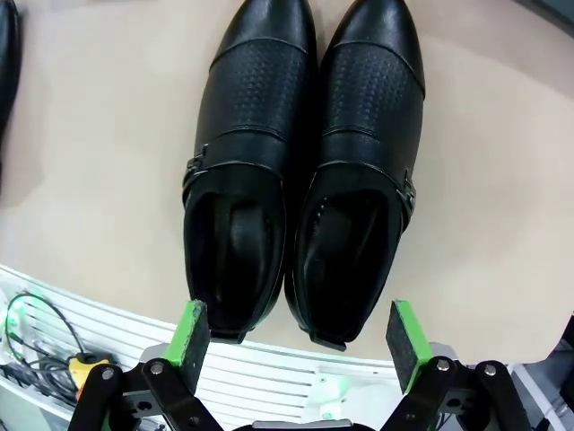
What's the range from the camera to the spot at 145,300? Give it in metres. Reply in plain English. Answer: From where the picture was taken, the spot at 145,300 is about 0.310 m away.
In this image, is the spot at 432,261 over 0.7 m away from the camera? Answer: No
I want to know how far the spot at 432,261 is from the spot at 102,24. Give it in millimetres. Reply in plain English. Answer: The 3D distance between the spot at 432,261 and the spot at 102,24 comes to 389 mm.
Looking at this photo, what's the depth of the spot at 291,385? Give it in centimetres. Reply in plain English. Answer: The spot at 291,385 is at a depth of 49.7 cm.
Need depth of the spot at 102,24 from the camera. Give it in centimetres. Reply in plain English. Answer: Relative to the camera, the spot at 102,24 sits at a depth of 23.6 cm.
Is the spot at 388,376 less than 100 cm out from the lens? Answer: Yes
